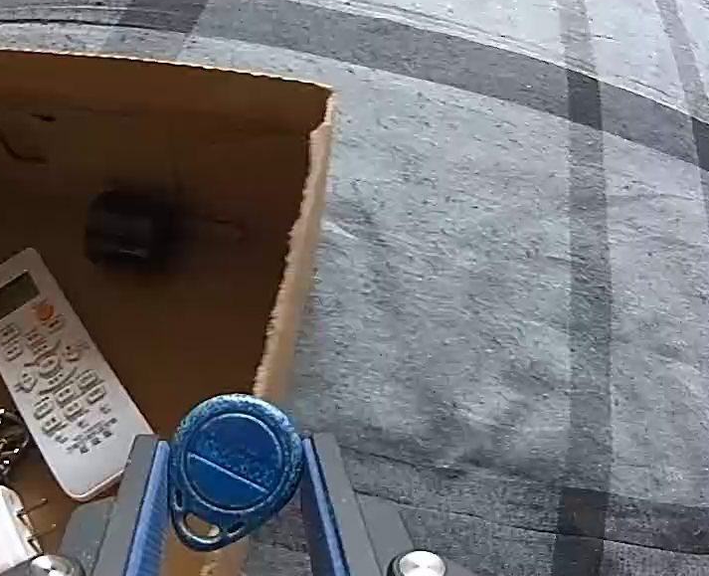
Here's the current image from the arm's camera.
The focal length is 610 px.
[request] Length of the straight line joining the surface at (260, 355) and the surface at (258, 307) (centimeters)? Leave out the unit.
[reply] 2.5
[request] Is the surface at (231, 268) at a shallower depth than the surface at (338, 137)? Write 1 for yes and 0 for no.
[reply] 1
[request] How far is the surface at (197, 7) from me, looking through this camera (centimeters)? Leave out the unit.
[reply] 39.9
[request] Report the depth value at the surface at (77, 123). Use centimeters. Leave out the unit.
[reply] 25.9
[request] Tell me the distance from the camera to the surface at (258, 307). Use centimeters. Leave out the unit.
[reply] 30.4
